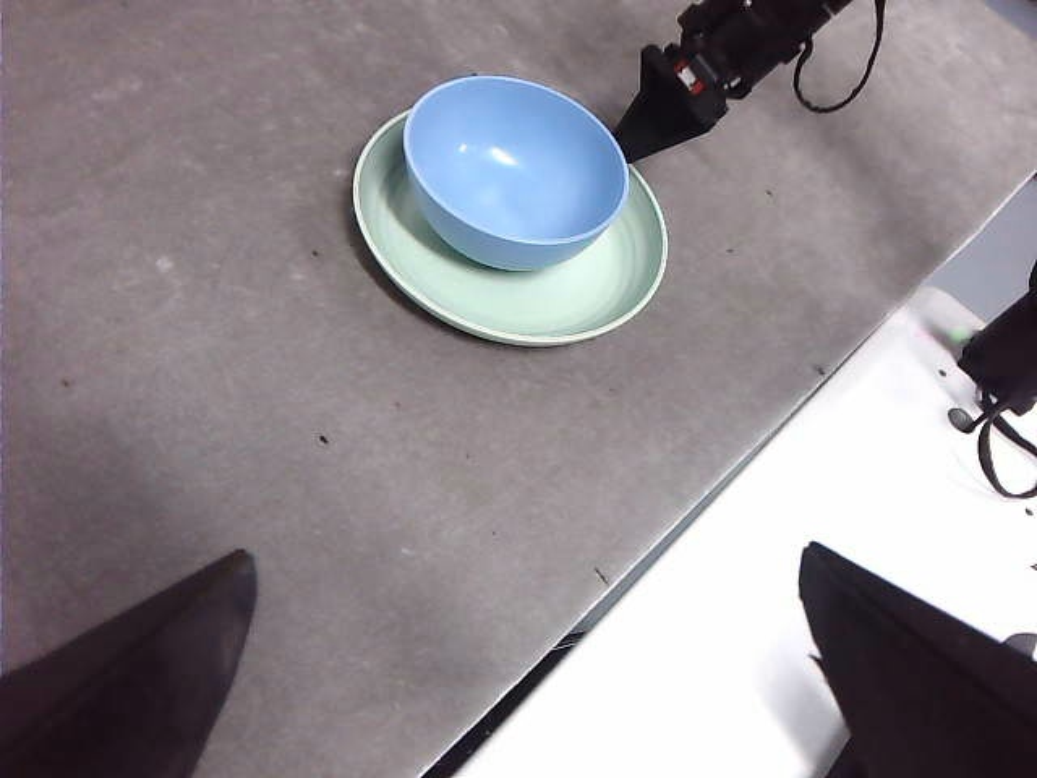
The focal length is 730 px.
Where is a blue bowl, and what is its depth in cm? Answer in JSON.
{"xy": [520, 179], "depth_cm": 49.9}
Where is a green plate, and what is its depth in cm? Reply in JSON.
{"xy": [580, 299], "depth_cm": 46.4}
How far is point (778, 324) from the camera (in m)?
0.50
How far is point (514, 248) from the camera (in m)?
0.41
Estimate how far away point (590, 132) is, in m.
0.48
